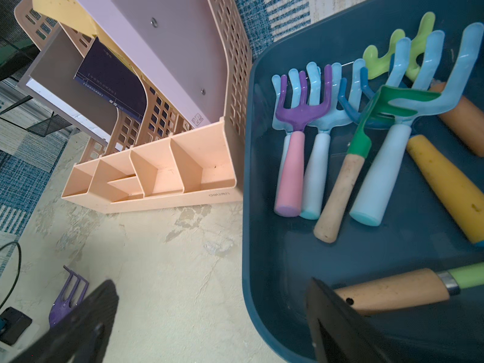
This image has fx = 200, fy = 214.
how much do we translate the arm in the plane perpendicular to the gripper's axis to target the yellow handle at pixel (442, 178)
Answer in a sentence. Adjust 20.6 centimeters right and 0.8 centimeters up.
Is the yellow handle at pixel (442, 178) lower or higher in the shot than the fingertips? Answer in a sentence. In the shot, the yellow handle at pixel (442, 178) appears higher than the fingertips.
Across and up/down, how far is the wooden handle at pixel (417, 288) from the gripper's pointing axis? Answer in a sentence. You'd move 16.4 centimeters right and 5.7 centimeters down.
